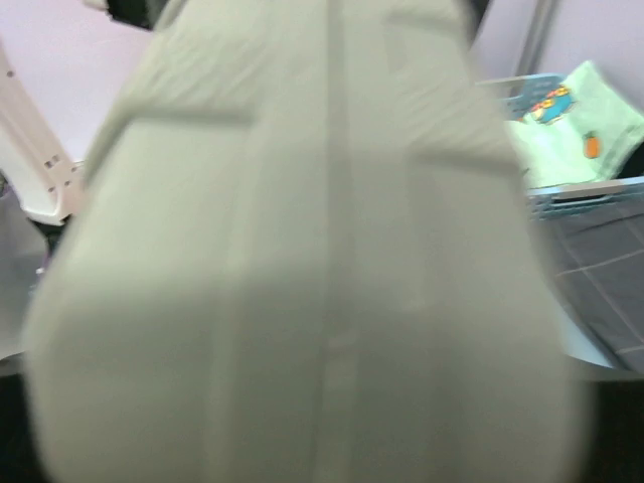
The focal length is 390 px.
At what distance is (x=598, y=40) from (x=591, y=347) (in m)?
0.49

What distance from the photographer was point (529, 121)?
666mm

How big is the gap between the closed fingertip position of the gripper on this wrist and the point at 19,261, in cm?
65.0

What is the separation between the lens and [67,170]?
435 millimetres

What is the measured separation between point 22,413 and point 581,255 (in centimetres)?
53.7

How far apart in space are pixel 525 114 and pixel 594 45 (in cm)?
13.5

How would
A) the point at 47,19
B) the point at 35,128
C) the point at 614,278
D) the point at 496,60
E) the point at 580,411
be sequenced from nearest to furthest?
the point at 580,411 → the point at 35,128 → the point at 614,278 → the point at 47,19 → the point at 496,60

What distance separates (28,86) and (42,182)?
0.38 meters

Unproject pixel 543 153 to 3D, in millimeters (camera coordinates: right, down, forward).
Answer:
(360, -137, 622)

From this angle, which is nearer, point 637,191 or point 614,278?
point 614,278

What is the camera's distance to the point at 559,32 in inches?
26.70

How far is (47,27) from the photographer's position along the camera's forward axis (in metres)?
0.60

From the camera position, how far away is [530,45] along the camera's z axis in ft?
2.38

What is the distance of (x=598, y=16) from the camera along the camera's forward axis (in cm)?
59.5

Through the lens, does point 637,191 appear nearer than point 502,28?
Yes

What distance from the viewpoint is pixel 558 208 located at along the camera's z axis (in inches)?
20.17

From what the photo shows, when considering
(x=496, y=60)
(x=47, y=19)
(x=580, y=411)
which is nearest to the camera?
(x=580, y=411)

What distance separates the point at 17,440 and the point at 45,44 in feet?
2.50

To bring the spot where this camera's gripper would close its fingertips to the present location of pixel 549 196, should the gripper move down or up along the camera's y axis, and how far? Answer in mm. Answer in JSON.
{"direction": "up", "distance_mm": 74}

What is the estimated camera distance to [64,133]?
731mm

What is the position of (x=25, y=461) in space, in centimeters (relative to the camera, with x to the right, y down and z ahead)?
(-4.9, 3.7, 6.5)

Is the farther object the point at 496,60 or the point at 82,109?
the point at 496,60

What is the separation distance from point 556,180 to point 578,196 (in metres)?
0.09

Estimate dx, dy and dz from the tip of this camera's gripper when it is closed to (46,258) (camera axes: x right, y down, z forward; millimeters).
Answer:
(-417, 10, 454)

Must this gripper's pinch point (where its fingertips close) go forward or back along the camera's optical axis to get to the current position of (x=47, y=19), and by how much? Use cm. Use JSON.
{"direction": "forward", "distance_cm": 44.7}

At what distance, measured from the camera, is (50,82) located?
0.66 meters

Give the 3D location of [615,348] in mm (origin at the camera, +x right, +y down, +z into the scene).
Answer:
(300, 111, 392)
